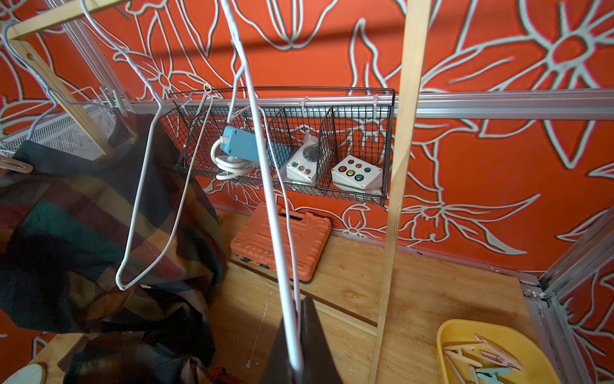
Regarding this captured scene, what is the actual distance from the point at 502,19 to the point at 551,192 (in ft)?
1.039

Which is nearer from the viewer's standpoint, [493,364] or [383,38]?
[383,38]

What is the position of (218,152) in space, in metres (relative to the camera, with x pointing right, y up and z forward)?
(-0.158, 0.063, 0.415)

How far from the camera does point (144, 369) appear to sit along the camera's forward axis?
336mm

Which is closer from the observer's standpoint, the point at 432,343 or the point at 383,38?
the point at 383,38

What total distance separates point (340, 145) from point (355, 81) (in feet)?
0.440

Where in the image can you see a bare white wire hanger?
(275, 232)

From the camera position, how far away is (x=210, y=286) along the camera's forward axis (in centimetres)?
57.4

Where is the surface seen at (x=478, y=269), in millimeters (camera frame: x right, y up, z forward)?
(446, -192, 536)

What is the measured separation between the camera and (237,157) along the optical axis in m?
0.417

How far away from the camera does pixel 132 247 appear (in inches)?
17.47

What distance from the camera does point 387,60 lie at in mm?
366

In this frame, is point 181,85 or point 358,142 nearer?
point 358,142

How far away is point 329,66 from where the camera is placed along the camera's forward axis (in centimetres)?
40.7

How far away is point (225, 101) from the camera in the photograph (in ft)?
1.749

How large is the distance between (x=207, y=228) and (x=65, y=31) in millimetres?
612

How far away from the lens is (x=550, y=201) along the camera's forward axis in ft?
1.351

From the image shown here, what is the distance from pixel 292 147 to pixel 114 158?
0.357 metres
